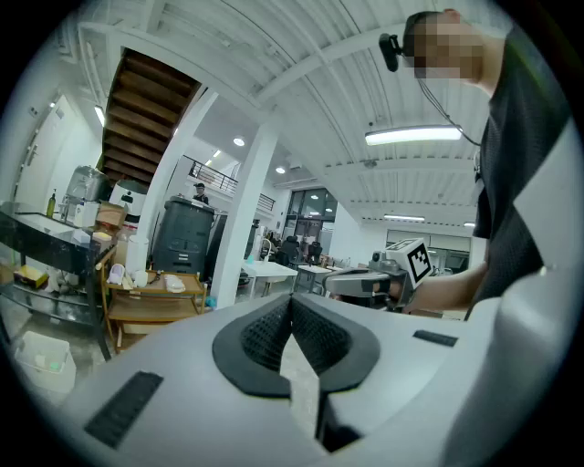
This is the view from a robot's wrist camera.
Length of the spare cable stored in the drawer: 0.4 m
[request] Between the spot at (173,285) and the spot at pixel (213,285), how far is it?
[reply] Roughly 0.82 meters
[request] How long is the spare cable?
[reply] 0.4 m
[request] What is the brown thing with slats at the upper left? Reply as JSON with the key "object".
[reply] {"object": "staircase"}
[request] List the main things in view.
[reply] Person, gripper, tables, wooden cart, pillars, ceiling lights, bottle, white bin
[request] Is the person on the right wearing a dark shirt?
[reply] Yes, the person on the right is wearing a dark shirt.
